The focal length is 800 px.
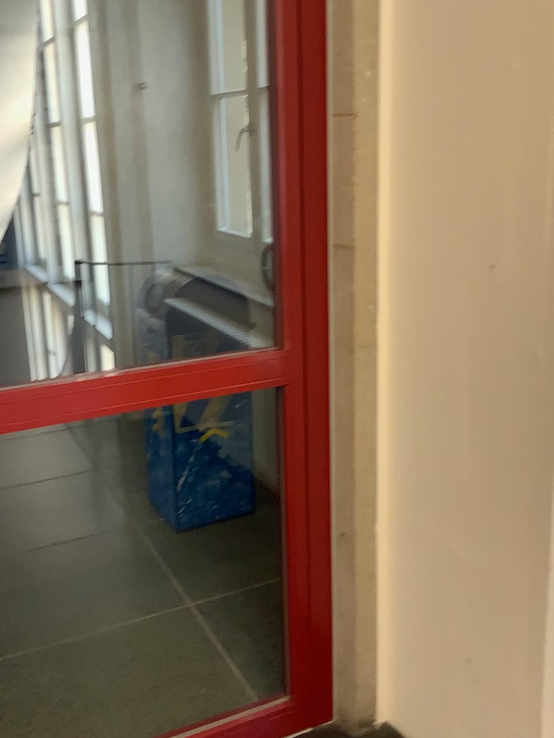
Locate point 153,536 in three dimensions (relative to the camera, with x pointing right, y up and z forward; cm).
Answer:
(-51, -69, 337)

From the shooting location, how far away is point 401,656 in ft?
7.18

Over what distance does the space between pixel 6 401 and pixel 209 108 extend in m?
2.78

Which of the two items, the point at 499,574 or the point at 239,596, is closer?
the point at 499,574

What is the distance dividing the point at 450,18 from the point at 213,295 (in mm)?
1807

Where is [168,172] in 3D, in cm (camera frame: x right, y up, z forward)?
(-59, 106, 426)

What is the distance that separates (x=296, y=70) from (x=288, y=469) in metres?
0.98

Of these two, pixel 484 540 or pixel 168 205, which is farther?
pixel 168 205

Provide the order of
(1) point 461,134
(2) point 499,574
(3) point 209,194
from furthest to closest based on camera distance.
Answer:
(3) point 209,194
(2) point 499,574
(1) point 461,134

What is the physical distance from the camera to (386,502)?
6.88ft

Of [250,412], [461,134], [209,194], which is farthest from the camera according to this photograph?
[209,194]

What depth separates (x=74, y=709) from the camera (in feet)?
7.76

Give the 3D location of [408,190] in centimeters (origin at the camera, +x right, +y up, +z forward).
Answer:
(31, 42, 184)

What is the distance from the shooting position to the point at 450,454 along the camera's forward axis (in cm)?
189

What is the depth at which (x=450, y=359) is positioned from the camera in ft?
6.03

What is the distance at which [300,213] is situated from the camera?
1.87 metres

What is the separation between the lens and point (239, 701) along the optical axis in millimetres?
2412

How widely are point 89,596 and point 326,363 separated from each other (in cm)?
148

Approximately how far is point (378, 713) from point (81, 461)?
7.55 ft

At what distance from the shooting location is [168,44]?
407 centimetres

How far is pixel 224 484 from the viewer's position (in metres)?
3.46

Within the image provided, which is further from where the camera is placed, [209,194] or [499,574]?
[209,194]

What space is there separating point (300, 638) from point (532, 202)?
4.32 ft
